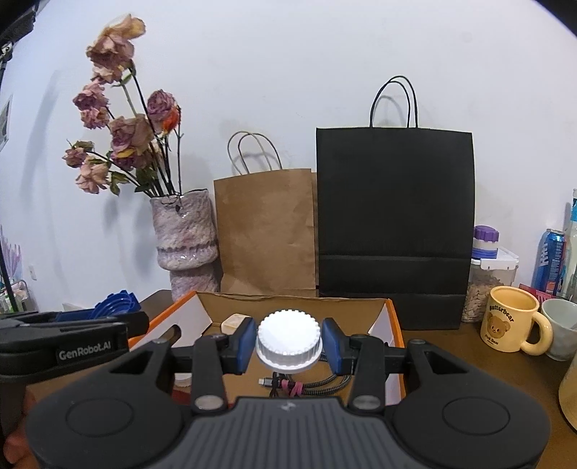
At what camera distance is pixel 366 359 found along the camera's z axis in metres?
0.078

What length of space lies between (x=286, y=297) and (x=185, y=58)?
0.598 metres

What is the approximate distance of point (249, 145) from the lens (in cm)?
50.9

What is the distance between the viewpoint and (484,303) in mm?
377

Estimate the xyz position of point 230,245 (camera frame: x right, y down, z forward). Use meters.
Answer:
(-0.117, -0.031, 0.525)

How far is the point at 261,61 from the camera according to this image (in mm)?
442

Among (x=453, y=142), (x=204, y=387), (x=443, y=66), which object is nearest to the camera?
(x=204, y=387)

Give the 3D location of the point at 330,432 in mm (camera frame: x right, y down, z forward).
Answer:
(8, 35, 46)

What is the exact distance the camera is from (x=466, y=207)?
1.106 ft

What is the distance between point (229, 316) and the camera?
0.452 metres

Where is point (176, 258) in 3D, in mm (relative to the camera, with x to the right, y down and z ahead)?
(-216, -5, 482)

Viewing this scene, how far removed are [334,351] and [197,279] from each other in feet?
1.531

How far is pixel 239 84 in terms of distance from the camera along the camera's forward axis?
1.542 ft

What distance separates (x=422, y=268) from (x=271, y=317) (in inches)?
12.68

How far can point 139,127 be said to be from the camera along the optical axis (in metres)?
0.346

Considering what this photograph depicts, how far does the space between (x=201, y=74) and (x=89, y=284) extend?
32.25 inches

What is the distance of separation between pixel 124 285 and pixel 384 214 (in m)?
0.768

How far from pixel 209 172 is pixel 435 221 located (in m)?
0.458

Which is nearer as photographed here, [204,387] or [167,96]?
[204,387]

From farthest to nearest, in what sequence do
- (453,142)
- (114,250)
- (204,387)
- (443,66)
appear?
1. (114,250)
2. (443,66)
3. (453,142)
4. (204,387)

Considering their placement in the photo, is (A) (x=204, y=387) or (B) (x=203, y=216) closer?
(A) (x=204, y=387)

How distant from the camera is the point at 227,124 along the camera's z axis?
0.504 meters

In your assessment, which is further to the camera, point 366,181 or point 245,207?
point 245,207
